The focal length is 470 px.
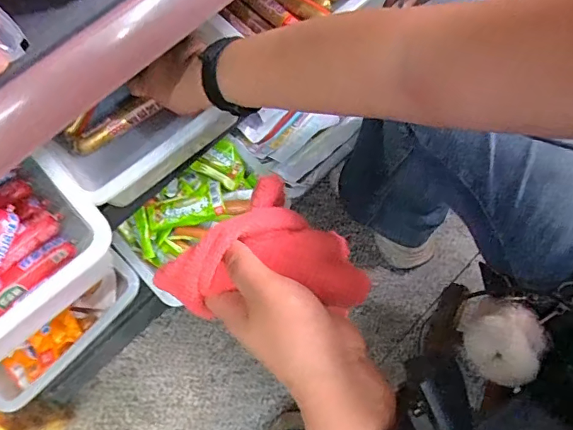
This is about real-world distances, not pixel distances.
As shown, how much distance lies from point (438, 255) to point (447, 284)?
56 mm

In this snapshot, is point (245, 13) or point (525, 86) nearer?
point (525, 86)

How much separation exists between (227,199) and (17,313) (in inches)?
12.55

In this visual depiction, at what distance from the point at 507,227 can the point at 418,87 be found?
0.260 m

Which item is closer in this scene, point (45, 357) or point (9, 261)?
point (9, 261)

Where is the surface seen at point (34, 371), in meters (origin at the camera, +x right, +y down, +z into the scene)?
(-0.348, 0.216, 0.645)

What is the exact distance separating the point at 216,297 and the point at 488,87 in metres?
0.220

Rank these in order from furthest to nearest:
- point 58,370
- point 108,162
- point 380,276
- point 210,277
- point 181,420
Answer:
1. point 380,276
2. point 181,420
3. point 58,370
4. point 108,162
5. point 210,277

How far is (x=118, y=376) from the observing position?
0.817m

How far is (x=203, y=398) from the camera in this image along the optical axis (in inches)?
31.95

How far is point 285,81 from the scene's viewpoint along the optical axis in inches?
14.80

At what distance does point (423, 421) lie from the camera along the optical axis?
0.284 m

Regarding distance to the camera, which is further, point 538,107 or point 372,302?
point 372,302

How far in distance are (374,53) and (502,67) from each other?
8.0 cm

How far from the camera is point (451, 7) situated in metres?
0.289

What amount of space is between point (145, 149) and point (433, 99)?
0.381 metres

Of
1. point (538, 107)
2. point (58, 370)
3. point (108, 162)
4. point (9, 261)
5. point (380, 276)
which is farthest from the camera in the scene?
point (380, 276)

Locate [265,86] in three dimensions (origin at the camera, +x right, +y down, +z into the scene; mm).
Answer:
(-18, -109, 393)

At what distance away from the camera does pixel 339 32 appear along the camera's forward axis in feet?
1.076

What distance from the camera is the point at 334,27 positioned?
33.4 centimetres

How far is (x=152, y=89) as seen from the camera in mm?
525

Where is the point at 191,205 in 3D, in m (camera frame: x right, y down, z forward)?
(-0.134, -0.014, 0.658)

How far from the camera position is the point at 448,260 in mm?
899
